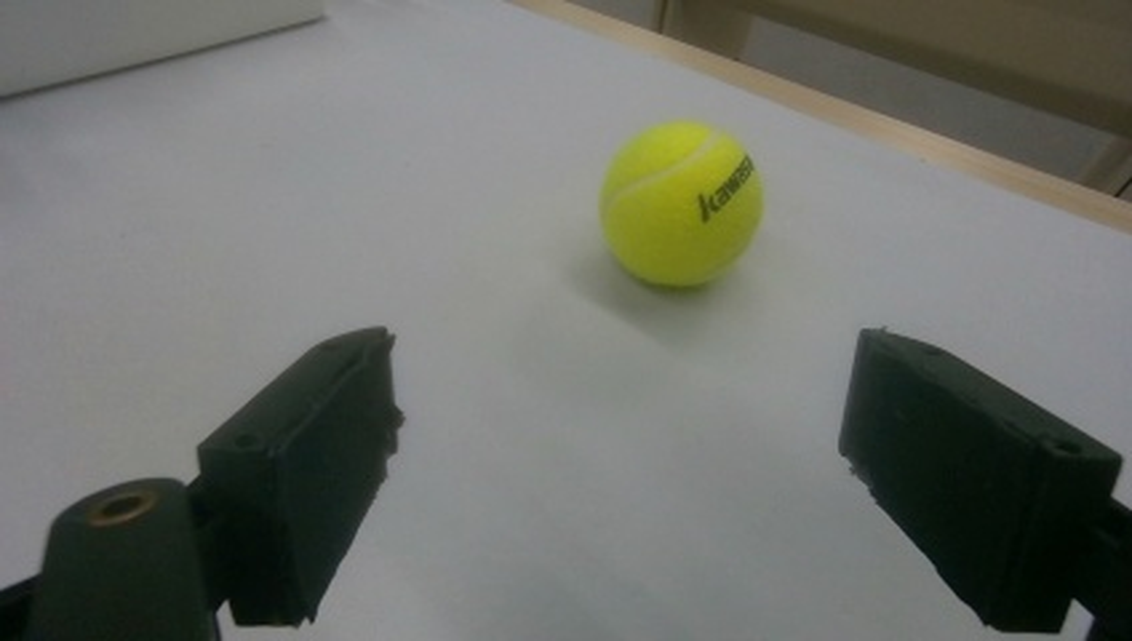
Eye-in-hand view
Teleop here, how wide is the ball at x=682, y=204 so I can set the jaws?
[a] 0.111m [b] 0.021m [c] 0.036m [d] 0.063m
[d]
